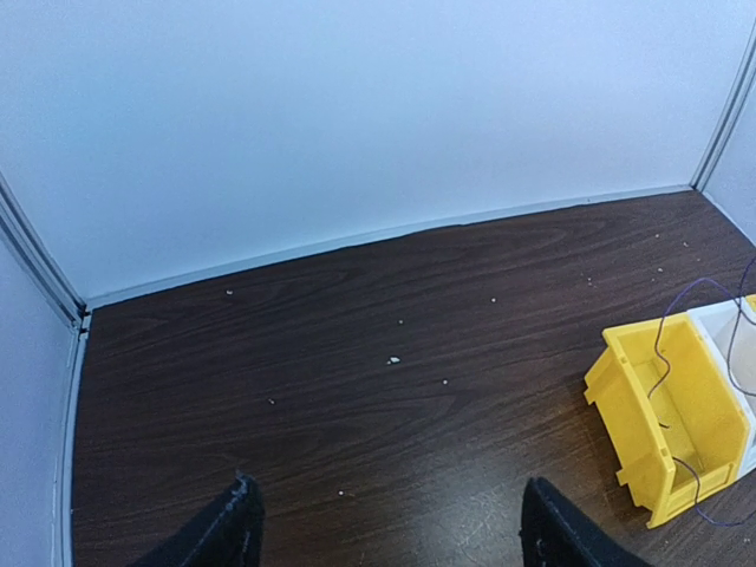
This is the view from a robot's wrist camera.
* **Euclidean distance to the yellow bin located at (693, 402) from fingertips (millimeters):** 390
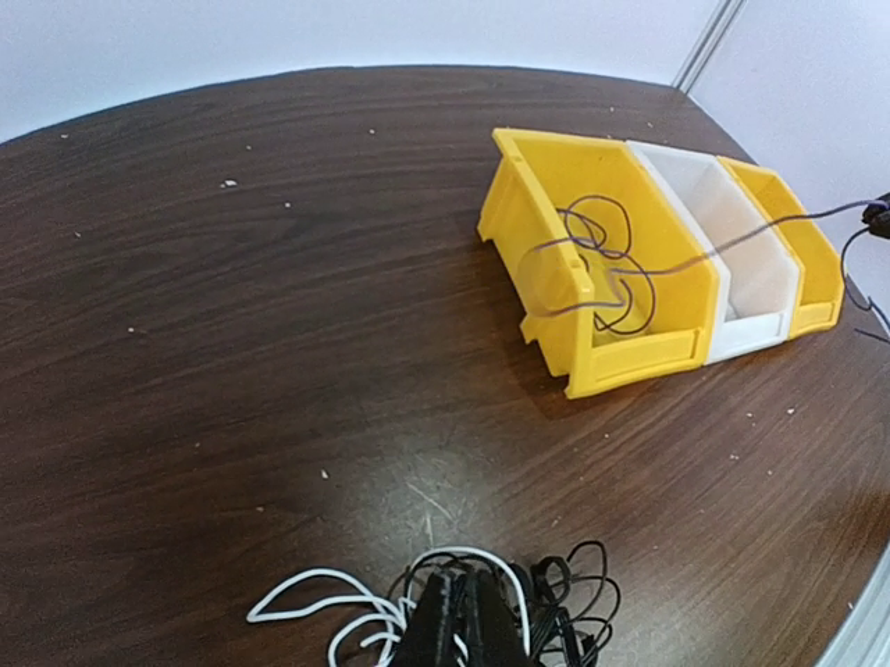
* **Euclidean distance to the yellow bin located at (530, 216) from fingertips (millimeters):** 237
